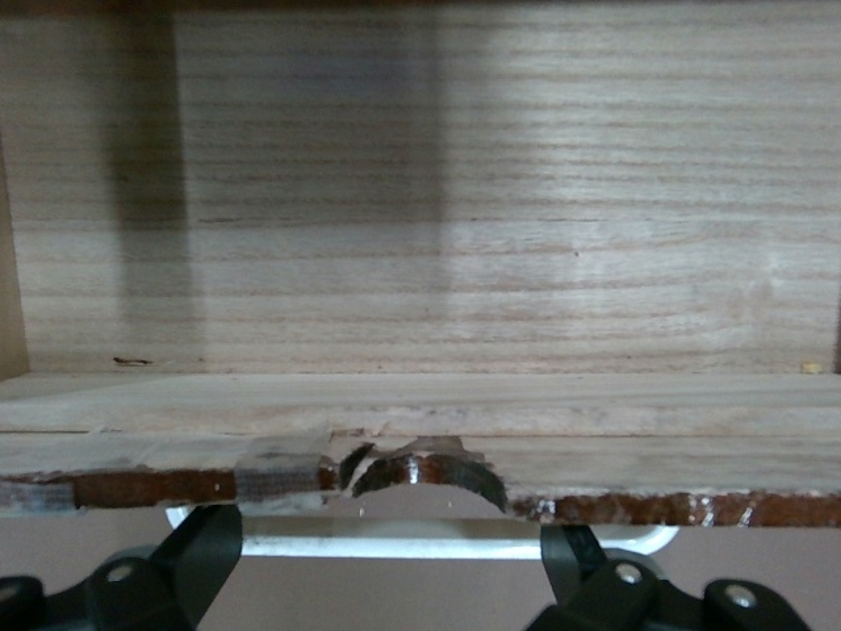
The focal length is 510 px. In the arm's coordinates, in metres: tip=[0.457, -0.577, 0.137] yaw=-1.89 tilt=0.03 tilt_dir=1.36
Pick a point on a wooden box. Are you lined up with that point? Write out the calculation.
Wooden box: at (506, 250)
Going straight down, the gripper lands at: (401, 471)
Offset right in the image ≈ 0.041 m
Offset up in the image ≈ 0.085 m
Image right, in the arm's axes = (cos(yaw), sin(yaw)) = (cos(-1.89), sin(-1.89)) = (-0.314, -0.949)
Image up, in the arm's axes = (-sin(yaw), cos(yaw)) = (0.949, -0.314)
Move = offset right × image right + offset up × image up = 0.041 × (-0.314, -0.949) + 0.085 × (0.949, -0.314) = (0.068, -0.066) m
New position = tip + move = (0.457, -0.577) + (0.068, -0.066) = (0.525, -0.643) m
Length of the move = √(0.068² + (-0.066)²) = 0.095 m
Lined up (within 0.02 m)? 0.095 ≥ 0.02, so no
